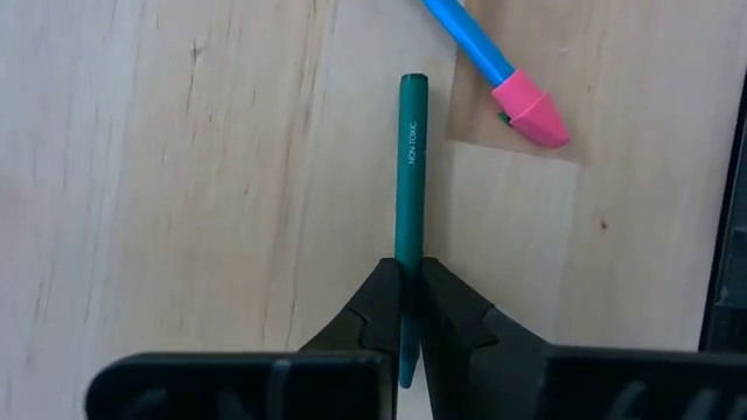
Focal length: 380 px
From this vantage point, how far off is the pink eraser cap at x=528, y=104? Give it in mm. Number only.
98
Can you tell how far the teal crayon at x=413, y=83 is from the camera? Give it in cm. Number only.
9.6
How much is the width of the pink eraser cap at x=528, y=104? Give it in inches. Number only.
0.5
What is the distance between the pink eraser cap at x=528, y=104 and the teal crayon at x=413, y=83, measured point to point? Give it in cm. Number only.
3.0
